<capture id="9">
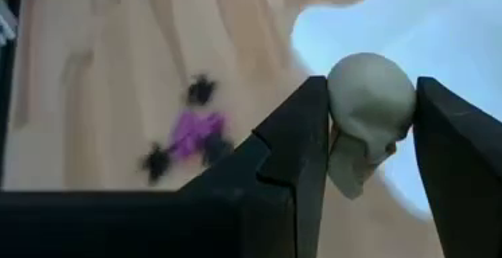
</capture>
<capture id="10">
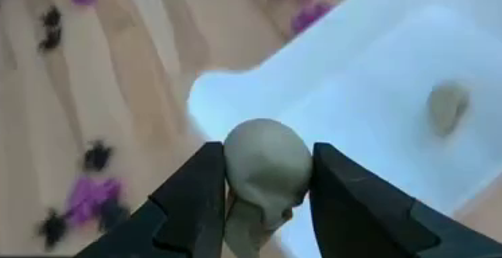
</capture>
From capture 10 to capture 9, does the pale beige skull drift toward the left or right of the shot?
Right
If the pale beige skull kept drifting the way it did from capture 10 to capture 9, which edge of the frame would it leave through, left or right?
Right
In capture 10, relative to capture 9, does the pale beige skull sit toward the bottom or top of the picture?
Bottom
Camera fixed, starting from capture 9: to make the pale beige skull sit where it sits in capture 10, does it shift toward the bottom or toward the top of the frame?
Toward the bottom
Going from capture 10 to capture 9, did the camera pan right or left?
Left
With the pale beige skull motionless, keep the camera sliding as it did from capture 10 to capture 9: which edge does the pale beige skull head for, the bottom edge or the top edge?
The top edge
